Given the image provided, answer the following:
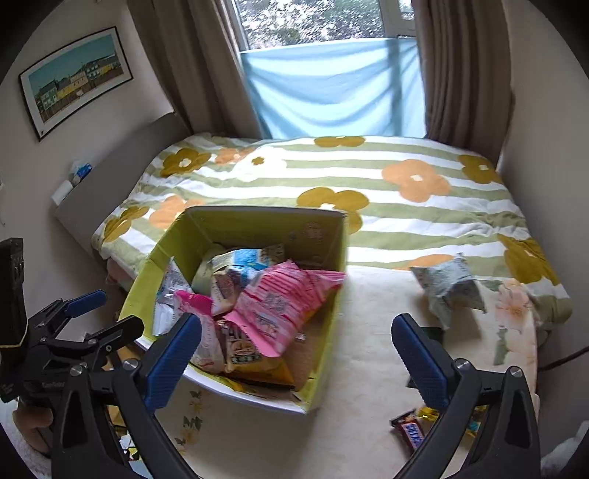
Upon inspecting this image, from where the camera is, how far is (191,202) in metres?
0.916

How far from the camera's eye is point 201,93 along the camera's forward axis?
112.9 cm

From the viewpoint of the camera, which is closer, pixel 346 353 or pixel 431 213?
pixel 346 353

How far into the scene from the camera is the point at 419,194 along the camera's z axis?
27.95 inches

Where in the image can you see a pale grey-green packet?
[449, 291]

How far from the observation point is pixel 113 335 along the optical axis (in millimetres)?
110

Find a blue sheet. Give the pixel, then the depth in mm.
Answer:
(331, 88), 1103 mm

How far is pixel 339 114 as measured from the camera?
1.217 m

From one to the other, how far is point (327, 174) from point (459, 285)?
0.726 meters

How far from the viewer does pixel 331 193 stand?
0.800 m

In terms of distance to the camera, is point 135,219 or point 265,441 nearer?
point 265,441

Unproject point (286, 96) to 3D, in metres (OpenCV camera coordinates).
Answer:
(-0.057, -0.974, 1.201)

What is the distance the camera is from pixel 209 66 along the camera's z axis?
3.236 ft

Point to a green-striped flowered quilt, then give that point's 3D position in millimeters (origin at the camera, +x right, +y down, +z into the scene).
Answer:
(368, 206), at (245, -142, 720)

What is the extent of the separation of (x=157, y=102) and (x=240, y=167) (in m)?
0.891

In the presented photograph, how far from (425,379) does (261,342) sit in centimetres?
16.4

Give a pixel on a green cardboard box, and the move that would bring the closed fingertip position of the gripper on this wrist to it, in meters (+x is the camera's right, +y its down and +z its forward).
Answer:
(331,295), offset (0.037, 0.012, 0.104)

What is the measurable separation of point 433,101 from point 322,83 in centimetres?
66.2

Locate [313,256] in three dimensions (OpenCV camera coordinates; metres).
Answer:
(0.030, 0.012, 0.373)

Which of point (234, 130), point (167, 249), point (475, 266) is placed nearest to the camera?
point (167, 249)

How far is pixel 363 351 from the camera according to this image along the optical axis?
0.288m
